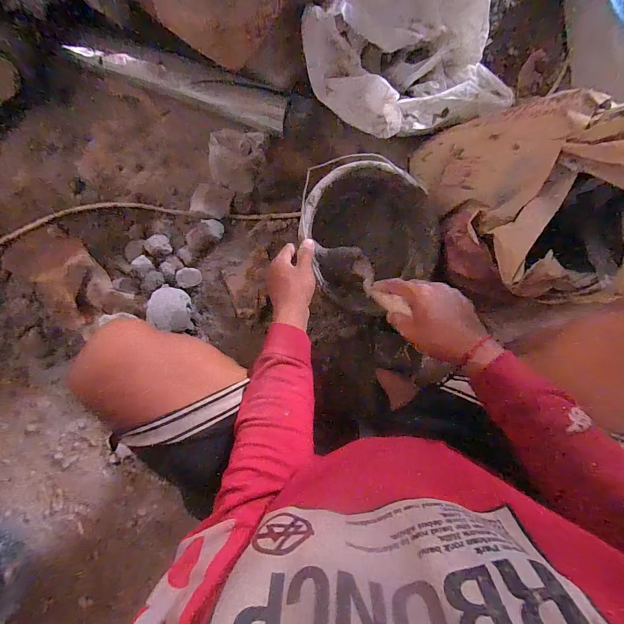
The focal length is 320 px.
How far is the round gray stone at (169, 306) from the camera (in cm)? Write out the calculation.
Edge pixels: (145, 310), (192, 310)
True size ≈ 9.7 cm
Size in pixels = 192 − 145 = 47 px
Depth = focal length × true size / size in pixels = 320 × 9.7 / 47 = 66.0 cm
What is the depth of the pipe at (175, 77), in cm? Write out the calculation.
Edge pixels: (73, 39), (285, 117)
True size ≈ 41.5 cm
Size in pixels = √((285 − 73)² + (117 − 39)²) = 226 px
Depth = focal length × true size / size in pixels = 320 × 41.5 / 226 = 58.8 cm
